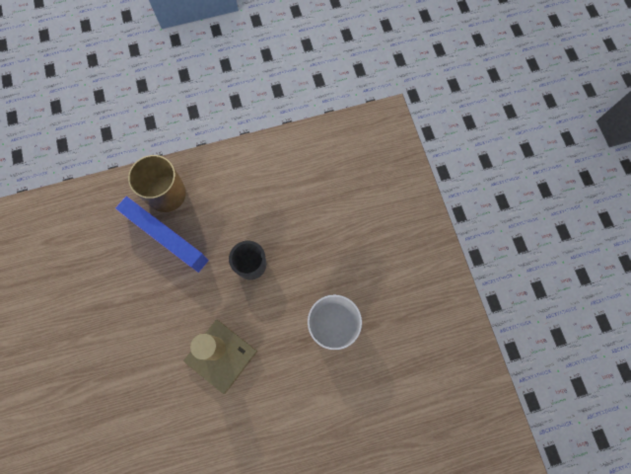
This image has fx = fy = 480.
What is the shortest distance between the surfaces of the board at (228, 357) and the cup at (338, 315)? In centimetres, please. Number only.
7.7
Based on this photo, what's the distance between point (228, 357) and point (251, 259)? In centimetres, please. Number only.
14.2
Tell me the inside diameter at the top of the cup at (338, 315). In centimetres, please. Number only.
6.7
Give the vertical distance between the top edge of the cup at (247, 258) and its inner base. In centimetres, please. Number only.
3.7
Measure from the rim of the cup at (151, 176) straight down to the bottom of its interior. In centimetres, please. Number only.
6.6
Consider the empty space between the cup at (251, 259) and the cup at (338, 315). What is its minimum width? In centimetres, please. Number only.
8.7
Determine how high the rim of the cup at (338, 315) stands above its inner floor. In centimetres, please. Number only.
5.0
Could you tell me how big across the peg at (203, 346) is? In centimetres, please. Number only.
3.1
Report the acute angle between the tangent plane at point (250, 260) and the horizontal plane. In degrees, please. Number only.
0
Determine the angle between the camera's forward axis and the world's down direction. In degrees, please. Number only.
15
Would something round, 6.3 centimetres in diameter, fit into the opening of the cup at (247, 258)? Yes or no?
No
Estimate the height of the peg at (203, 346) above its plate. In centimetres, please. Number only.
6.8
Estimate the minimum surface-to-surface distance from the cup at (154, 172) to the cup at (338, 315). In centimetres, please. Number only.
25.2
